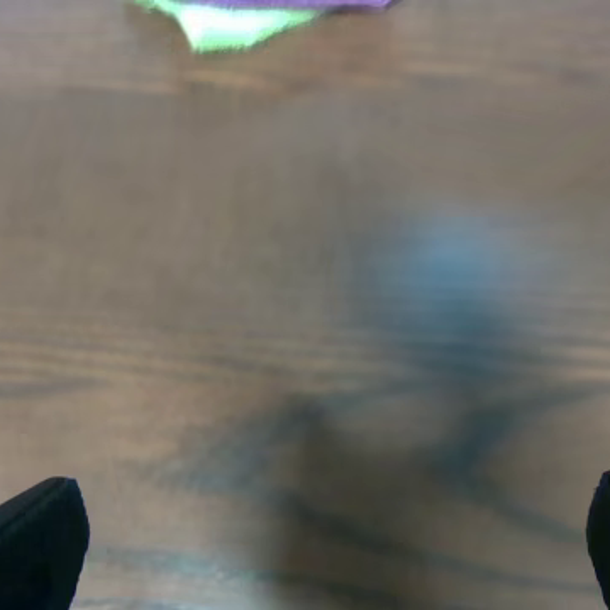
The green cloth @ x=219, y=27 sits 31.4 cm from the gripper's fingertips.
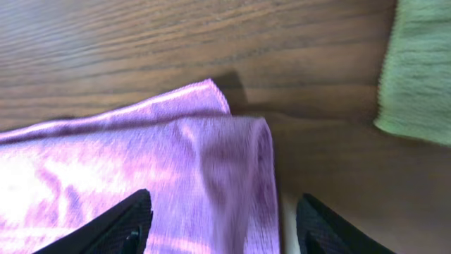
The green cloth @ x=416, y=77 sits 10.9 cm from the gripper's fingertips.
